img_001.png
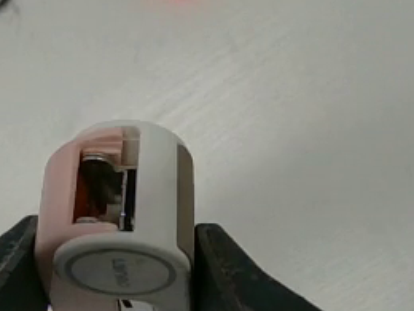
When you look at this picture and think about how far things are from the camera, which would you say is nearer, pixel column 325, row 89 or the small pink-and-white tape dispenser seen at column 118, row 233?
The small pink-and-white tape dispenser seen at column 118, row 233.

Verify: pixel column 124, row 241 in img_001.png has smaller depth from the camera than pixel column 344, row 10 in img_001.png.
Yes.

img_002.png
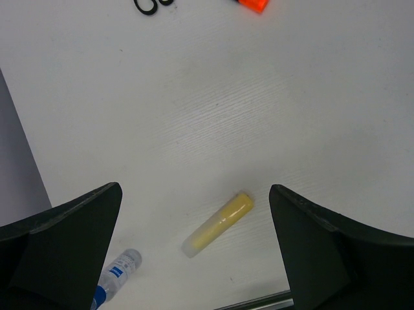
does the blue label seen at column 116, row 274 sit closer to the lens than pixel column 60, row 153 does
Yes.

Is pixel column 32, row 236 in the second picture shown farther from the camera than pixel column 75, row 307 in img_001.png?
No.

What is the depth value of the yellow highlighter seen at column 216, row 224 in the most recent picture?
33.6 cm.

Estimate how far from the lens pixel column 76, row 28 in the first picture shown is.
40.6 cm.

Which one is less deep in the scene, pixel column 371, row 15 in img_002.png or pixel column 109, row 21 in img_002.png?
Pixel column 371, row 15 in img_002.png.

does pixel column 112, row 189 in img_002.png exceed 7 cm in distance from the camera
Yes.

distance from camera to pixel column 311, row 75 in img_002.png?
31.6 cm.

